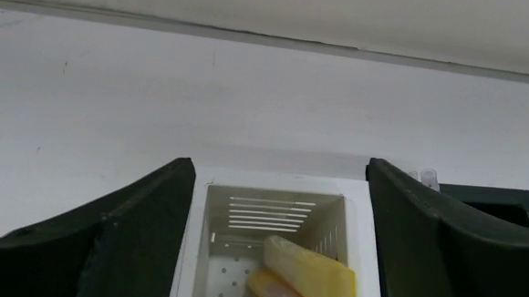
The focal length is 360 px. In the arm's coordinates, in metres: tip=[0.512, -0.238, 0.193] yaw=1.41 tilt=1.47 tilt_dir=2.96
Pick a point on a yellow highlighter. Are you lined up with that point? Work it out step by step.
Yellow highlighter: at (325, 282)
Where the gripper would land if it went straight down: (253, 255)
Error right in the picture ≈ 0.027 m
Error up in the picture ≈ -0.039 m
Picture right, in the arm's axes = (cos(yaw), sin(yaw)) = (cos(1.41), sin(1.41)) = (0.160, 0.987)
Picture up, in the arm's axes = (-sin(yaw), cos(yaw)) = (-0.987, 0.160)
Move = error right × picture right + error up × picture up = 0.027 × (0.160, 0.987) + (-0.039) × (-0.987, 0.160) = (0.043, 0.020) m
Goal = tip + move = (0.512, -0.238) + (0.043, 0.020) = (0.555, -0.218) m
Length of the move = √(0.043² + 0.020²) = 0.047 m
Lined up (within 0.02 m)? 0.047 ≥ 0.02, so no
